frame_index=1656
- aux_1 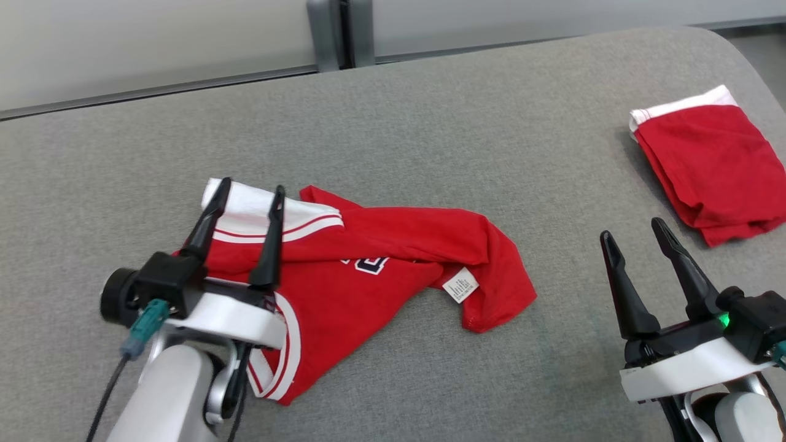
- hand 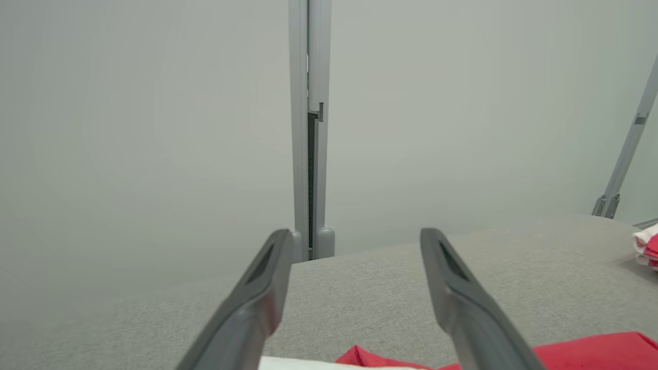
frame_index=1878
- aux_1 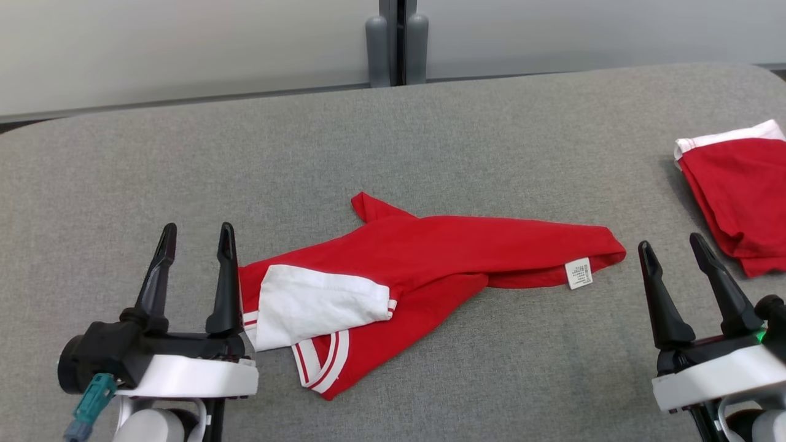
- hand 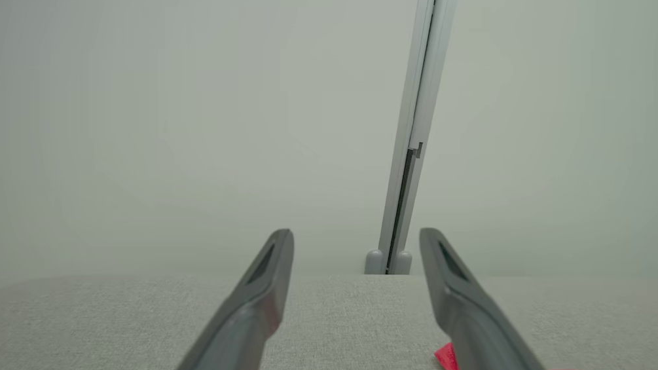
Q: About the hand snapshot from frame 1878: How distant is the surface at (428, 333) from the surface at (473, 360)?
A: Around 28.3 cm
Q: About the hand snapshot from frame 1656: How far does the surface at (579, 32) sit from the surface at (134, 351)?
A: Around 102.5 cm
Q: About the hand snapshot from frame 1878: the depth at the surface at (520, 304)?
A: Around 37.2 cm
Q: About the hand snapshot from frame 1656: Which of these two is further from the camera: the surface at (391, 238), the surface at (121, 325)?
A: The surface at (391, 238)
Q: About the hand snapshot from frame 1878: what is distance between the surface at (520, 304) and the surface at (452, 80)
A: Around 45.7 cm
